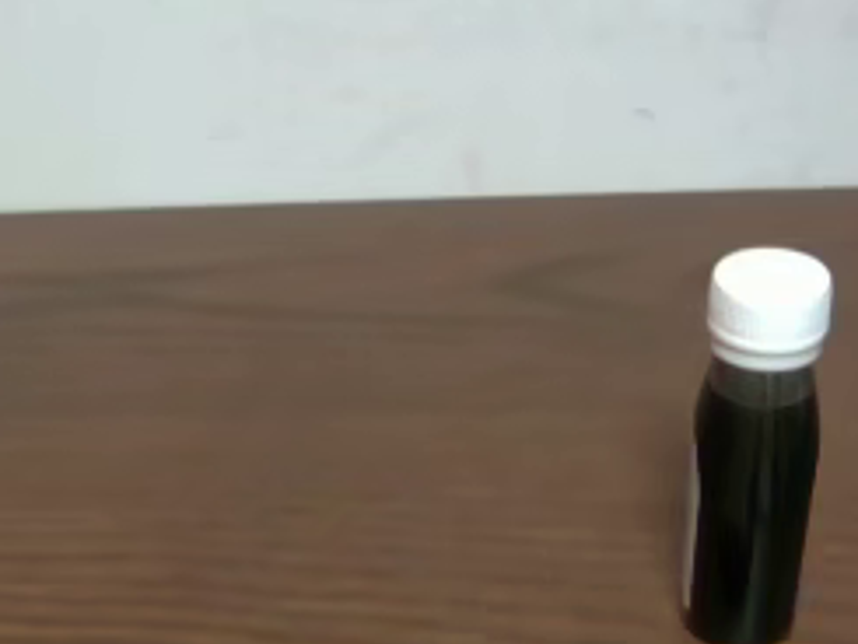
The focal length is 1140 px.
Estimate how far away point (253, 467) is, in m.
0.418
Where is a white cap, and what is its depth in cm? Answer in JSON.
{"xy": [768, 285], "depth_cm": 27.4}
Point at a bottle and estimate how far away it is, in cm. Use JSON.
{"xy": [754, 463], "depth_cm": 29.6}
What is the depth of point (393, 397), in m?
0.450
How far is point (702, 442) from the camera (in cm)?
30.4
